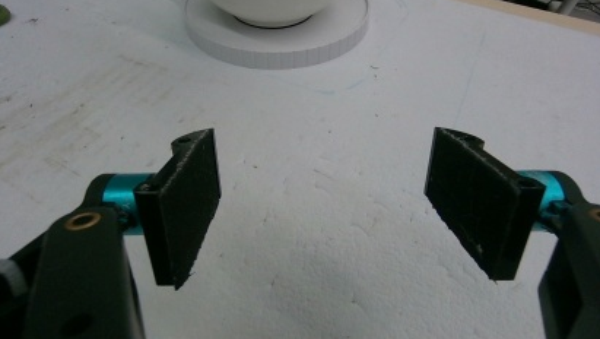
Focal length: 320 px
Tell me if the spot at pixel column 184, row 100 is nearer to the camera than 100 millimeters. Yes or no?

no

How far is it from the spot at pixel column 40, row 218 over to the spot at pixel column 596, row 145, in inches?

Close to 13.1 inches.

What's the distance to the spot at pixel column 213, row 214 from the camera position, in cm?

10.6 centimeters from the camera.

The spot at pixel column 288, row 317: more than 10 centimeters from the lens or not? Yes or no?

yes

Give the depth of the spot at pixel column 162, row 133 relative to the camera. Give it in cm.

The camera is 20.3 centimeters from the spot at pixel column 162, row 133.

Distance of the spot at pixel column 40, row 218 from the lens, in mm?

The spot at pixel column 40, row 218 sits about 165 millimeters away.

